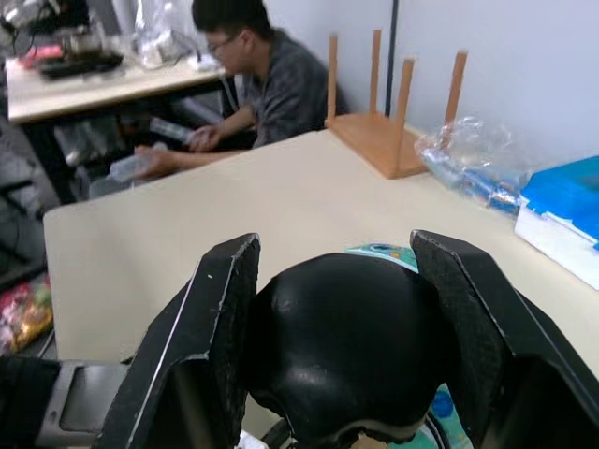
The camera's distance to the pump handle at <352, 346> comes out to 6.9 centimeters.
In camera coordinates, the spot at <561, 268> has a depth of 50.5 centimeters.
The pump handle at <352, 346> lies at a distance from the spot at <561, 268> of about 56.0 centimeters.
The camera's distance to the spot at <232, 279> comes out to 7.2 centimeters.
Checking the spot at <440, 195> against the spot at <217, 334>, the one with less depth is the spot at <217, 334>.
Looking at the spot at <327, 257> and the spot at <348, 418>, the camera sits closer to the spot at <348, 418>.
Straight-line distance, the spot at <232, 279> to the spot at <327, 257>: 2.5 centimeters.
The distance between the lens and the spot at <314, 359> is 6.9 centimeters.
